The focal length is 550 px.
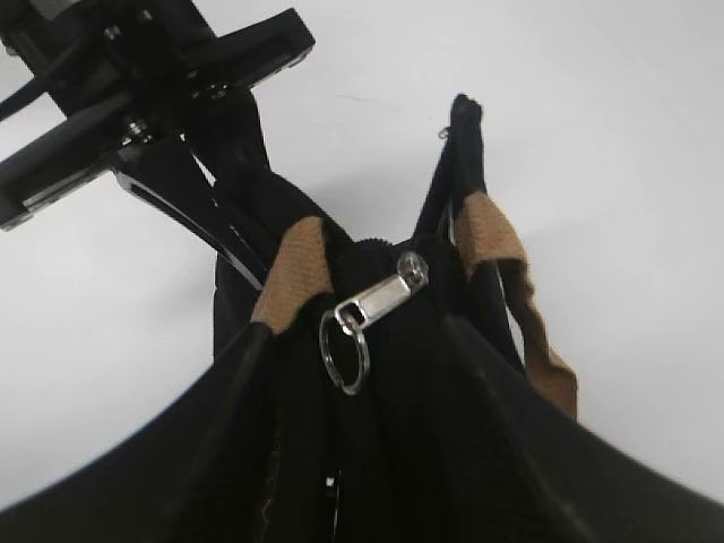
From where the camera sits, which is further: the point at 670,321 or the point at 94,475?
the point at 670,321

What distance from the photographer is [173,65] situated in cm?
21.0

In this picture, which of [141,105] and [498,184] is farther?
[498,184]

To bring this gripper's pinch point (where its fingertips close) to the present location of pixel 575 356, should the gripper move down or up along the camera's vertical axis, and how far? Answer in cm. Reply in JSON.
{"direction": "down", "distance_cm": 3.9}

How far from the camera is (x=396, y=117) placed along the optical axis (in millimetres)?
426

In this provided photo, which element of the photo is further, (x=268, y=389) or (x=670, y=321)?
(x=670, y=321)

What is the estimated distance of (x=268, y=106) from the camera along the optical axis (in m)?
0.429

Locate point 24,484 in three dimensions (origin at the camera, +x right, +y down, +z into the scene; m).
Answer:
(-0.185, 0.127, 0.303)

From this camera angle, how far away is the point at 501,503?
3.12 inches

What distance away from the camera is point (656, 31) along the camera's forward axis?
0.470m

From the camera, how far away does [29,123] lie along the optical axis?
16.17 inches

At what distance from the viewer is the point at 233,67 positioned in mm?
238

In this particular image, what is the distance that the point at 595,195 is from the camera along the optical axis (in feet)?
1.299

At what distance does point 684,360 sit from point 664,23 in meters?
0.297

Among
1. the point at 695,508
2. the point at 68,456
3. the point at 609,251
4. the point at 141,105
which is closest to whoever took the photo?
the point at 695,508

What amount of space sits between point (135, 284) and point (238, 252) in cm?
17.2

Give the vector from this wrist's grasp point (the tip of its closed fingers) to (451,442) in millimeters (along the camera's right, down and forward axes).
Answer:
(18, 11, -15)

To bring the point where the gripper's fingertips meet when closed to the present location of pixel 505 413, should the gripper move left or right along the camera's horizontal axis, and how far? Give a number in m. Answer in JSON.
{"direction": "right", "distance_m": 0.022}

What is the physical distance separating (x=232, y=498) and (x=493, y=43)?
1.476ft

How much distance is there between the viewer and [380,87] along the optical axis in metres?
0.439

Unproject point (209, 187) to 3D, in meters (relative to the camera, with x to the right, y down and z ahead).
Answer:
(-0.062, -0.026, 0.223)

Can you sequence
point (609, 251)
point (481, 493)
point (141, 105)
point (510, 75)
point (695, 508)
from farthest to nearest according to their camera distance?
point (510, 75)
point (609, 251)
point (141, 105)
point (481, 493)
point (695, 508)

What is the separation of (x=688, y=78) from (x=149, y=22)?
1.372ft

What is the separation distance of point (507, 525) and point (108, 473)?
0.052 m

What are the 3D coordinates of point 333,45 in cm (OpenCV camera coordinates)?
(-2.6, -16.8, 45.7)

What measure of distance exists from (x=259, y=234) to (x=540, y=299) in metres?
0.213

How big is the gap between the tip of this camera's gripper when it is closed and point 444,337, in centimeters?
2.1
